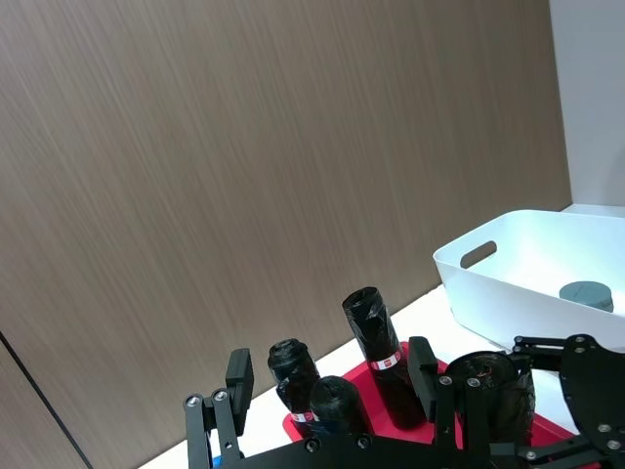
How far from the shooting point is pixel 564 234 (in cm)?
56.9

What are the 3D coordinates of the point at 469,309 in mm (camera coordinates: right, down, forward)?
(216, 110, 535)

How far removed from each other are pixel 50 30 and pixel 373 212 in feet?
1.566

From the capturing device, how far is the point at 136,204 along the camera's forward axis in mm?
474

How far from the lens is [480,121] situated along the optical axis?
0.705 meters

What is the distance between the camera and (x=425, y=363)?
0.162 m

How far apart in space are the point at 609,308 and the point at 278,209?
1.364 feet

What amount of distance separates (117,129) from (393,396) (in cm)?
43.9

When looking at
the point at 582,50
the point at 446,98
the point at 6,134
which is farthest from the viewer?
the point at 582,50

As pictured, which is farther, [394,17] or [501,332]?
[394,17]

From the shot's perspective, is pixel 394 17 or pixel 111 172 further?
pixel 394 17

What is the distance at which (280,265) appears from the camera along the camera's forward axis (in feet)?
1.866

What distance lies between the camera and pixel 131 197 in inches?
18.54

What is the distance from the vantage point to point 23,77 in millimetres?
410

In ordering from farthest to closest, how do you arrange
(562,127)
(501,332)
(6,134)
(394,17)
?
(562,127) → (394,17) → (501,332) → (6,134)

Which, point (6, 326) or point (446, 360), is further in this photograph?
point (446, 360)

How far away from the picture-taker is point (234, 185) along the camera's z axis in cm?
52.4

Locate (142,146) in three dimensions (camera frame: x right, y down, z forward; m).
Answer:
(-0.211, -0.103, 0.468)

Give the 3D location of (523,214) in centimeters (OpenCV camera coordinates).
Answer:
(33.7, -2.5, 61.5)

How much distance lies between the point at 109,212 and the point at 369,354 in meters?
0.347

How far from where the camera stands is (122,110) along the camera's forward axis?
455 millimetres

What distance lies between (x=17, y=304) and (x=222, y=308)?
235 mm

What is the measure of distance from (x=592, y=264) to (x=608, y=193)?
33.5 centimetres
